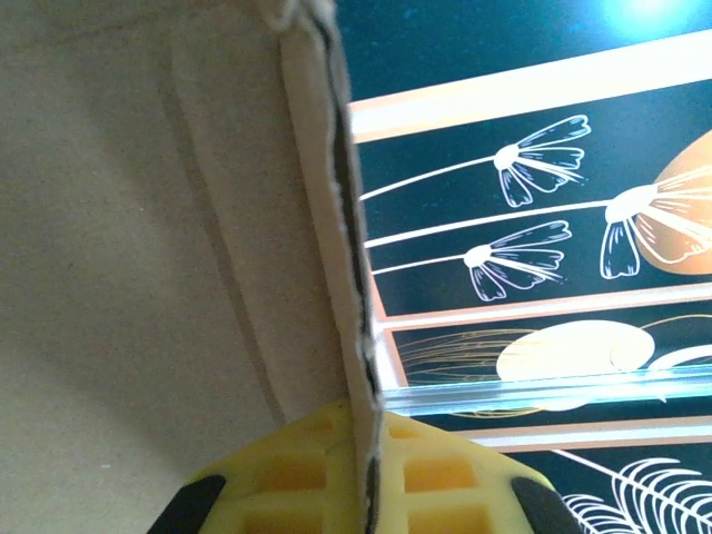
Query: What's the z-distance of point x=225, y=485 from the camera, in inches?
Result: 2.5 inches
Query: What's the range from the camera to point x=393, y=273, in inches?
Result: 22.6 inches
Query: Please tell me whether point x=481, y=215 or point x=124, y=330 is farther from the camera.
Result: Point x=481, y=215
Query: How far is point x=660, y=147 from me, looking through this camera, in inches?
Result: 16.4 inches
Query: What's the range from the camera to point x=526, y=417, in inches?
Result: 31.7 inches
